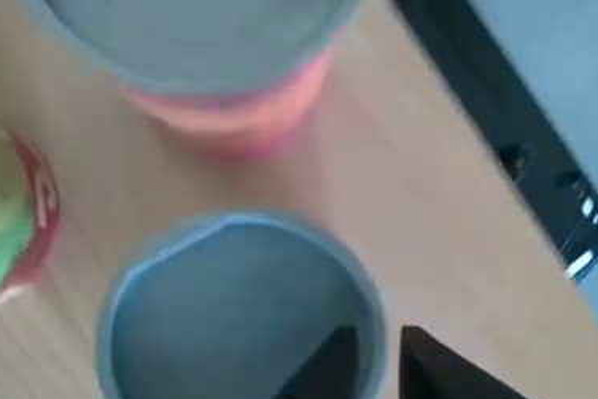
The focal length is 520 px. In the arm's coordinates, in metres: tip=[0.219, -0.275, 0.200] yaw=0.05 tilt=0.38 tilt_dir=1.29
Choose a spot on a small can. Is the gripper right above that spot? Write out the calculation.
Small can: pixel (217, 331)
Going straight down, the gripper lands at: (325, 328)
Error right in the image ≈ -0.033 m
Error up in the image ≈ 0.006 m
Image right, in the arm's axes = (cos(yaw), sin(yaw)) = (cos(0.05), sin(0.05)) = (0.999, 0.050)
Image up, in the arm's axes = (-sin(yaw), cos(yaw)) = (-0.050, 0.999)
Move = error right × image right + error up × image up = -0.033 × (0.999, 0.050) + 0.006 × (-0.050, 0.999) = (-0.033, 0.004) m
Goal = tip + move = (0.219, -0.275) + (-0.033, 0.004) = (0.186, -0.271) m
Length of the move = √((-0.033)² + 0.004²) = 0.033 m
Lined up (within 0.02 m)? 0.033 ≥ 0.02, so no
